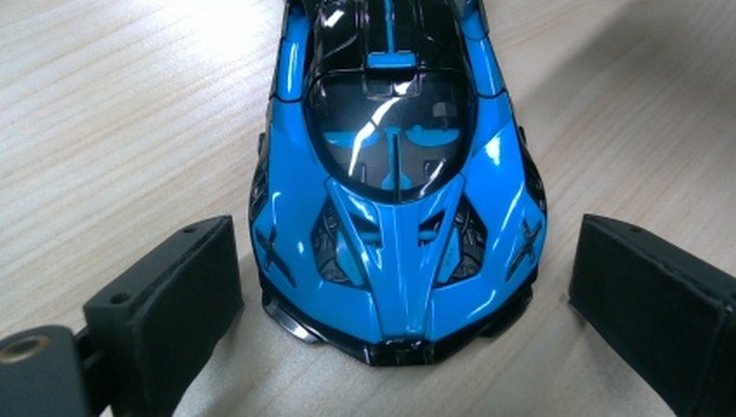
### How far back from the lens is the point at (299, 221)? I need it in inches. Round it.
It's roughly 3 inches from the lens.

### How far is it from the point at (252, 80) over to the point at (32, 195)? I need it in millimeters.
Looks like 76 millimeters.

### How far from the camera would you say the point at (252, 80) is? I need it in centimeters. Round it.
Roughly 13 centimeters from the viewpoint.

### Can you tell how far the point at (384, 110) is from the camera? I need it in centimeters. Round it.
The point at (384, 110) sits about 8 centimeters away.

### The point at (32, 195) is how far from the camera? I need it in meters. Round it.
I'd estimate 0.11 meters.

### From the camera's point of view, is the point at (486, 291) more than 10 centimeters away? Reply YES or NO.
NO

